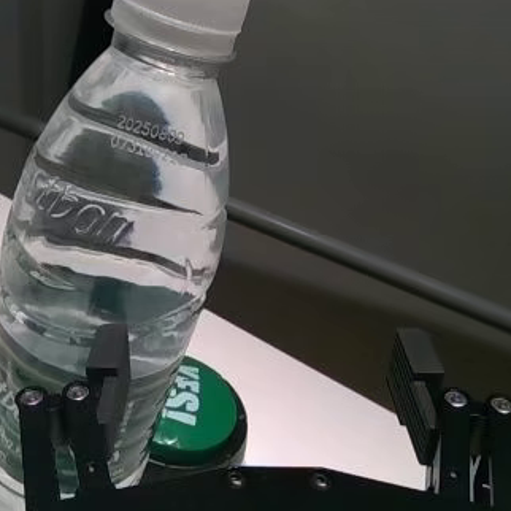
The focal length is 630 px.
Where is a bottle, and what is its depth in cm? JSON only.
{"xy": [118, 208], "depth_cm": 15.6}
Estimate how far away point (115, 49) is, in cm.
15.6
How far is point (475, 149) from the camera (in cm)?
77.1
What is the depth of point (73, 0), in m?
0.799
